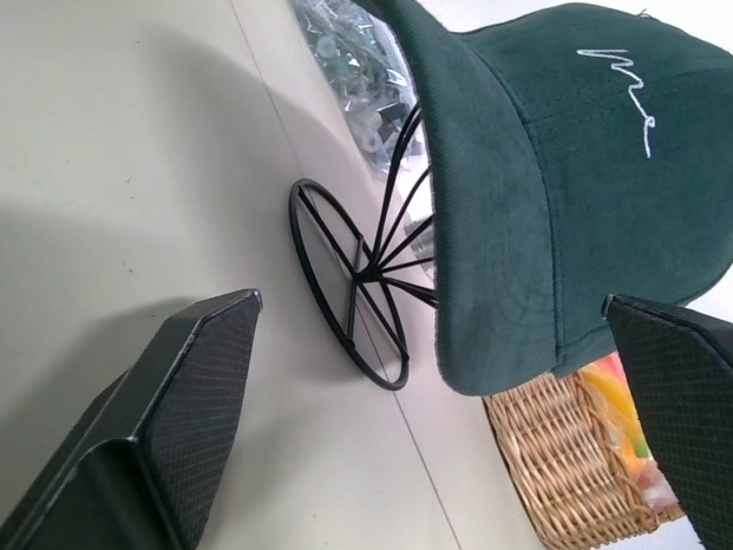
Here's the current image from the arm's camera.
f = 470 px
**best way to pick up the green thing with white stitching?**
Pinch the fabric brim gently and lift it straight up off its support.

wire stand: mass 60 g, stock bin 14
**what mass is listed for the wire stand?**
60 g

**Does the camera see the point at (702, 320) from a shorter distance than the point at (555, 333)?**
Yes.

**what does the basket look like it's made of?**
woven wicker

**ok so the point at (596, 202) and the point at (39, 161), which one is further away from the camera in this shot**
The farther one is the point at (596, 202).

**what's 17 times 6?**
102

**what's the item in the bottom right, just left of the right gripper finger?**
a wicker basket

